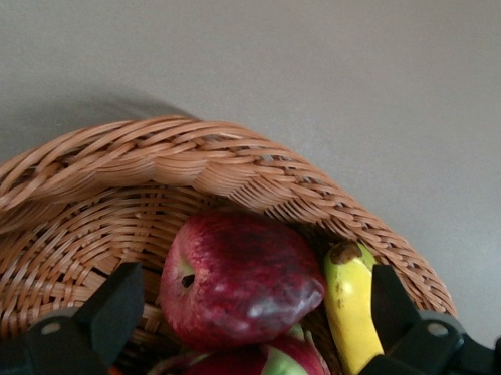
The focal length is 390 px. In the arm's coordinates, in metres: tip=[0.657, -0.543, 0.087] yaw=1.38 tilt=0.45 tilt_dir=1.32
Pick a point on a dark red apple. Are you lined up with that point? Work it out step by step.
Dark red apple: pixel (237, 281)
Spot straight below the gripper: (240, 267)
Gap right in the image ≈ -0.002 m
Gap up in the image ≈ -0.005 m
Image right, in the arm's axes = (cos(yaw), sin(yaw)) = (cos(1.38), sin(1.38)) = (0.190, 0.982)
Image up, in the arm's axes = (-sin(yaw), cos(yaw)) = (-0.982, 0.190)
Move = gap right × image right + gap up × image up = -0.002 × (0.190, 0.982) + (-0.005) × (-0.982, 0.190) = (0.005, -0.003) m
New position = tip + move = (0.657, -0.543) + (0.005, -0.003) = (0.662, -0.546) m
Length of the move = √(0.005² + (-0.003)²) = 0.006 m
Lined up (within 0.02 m)? 0.006 < 0.02, so yes
